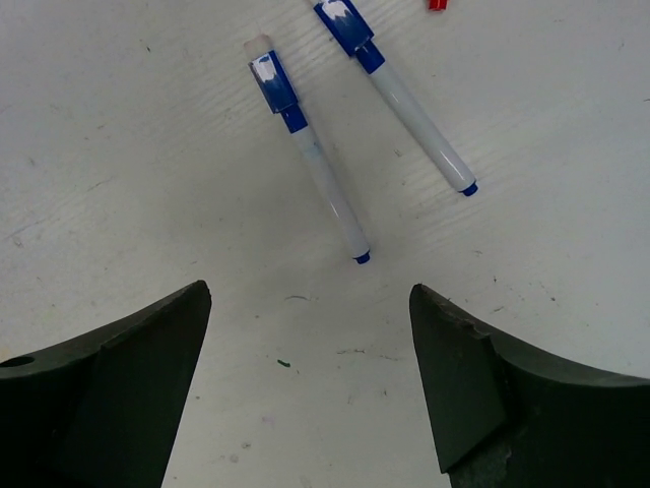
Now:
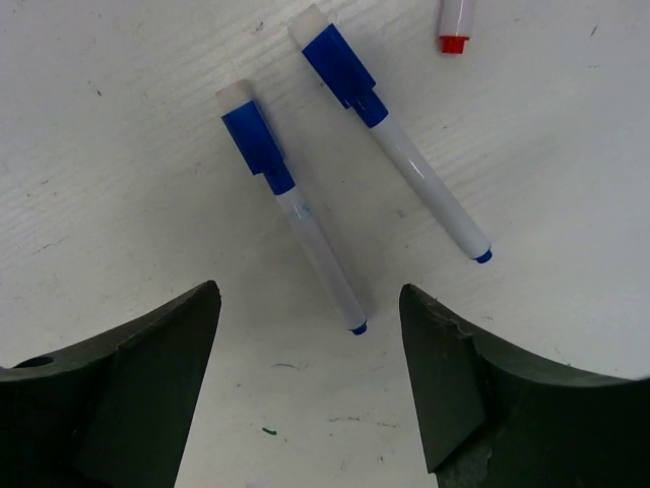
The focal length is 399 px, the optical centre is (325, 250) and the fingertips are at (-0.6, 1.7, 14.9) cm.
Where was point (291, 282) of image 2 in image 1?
[303, 215]
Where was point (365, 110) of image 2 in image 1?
[365, 58]
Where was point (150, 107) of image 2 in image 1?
[189, 60]
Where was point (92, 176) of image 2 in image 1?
[138, 121]
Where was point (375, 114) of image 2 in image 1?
[373, 61]
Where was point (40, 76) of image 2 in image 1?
[102, 36]
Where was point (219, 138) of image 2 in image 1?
[246, 87]
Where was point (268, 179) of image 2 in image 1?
[285, 118]
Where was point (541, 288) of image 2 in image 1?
[523, 221]
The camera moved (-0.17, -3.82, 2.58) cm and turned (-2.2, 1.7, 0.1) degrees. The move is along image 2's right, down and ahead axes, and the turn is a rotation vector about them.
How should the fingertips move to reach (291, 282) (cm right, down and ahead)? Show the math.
Match in image 1: (303, 215)
Lens distortion: small
With the camera's turn undone = (303, 215) rotated by (2.2, -1.7, -0.1) degrees = (291, 199)
Parallax in y = 199 − 282 = -83 px
Pixels from centre = 199 − 250 = -51 px
Depth = (focal length × move down − pixels from centre × move ahead) / parallax = (399 × (-3.82) − (-51) × 2.58) / (-83) = (-1524.18 − (-131.58)) / (-83) = -1392.6 / (-83) = 16.8 cm
Right of the camera = (x − centre x) × depth / focal length = (291 − 325) × 16.8 / 399 = -1.4 cm
Down from the camera = (y − centre y) × depth / focal length = (282 − 250) × 16.8 / 399 = 1.3 cm
From the fingertips = (right, down, depth) − fingertips = (-1.4, 1.3, 16.8) − (-0.6, 1.7, 14.9) = (-0.8, -0.4, 1.9) cm
Is that point where the fingertips would close? maybe
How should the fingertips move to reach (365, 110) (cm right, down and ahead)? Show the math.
Match in image 1: (365, 58)
Lens distortion: small
With the camera's turn undone = (365, 58) rotated by (2.2, -1.7, -0.1) degrees = (353, 39)
Parallax in y = 39 − 110 = -71 px
Pixels from centre = 39 − 250 = -211 px
Depth = (focal length × move down − pixels from centre × move ahead) / parallax = (399 × (-3.82) − (-211) × 2.58) / (-71) = (-1524.18 − (-544.38)) / (-71) = -979.8 / (-71) = 13.8 cm
Right of the camera = (x − centre x) × depth / focal length = (365 − 325) × 13.8 / 399 = 1.4 cm
Down from the camera = (y − centre y) × depth / focal length = (110 − 250) × 13.8 / 399 = -4.8 cm
From the fingertips = (right, down, depth) − fingertips = (1.4, -4.8, 13.8) − (-0.6, 1.7, 14.9) = (2.0, -6.5, -1.1) cm
Is that point where the fingertips would close? no
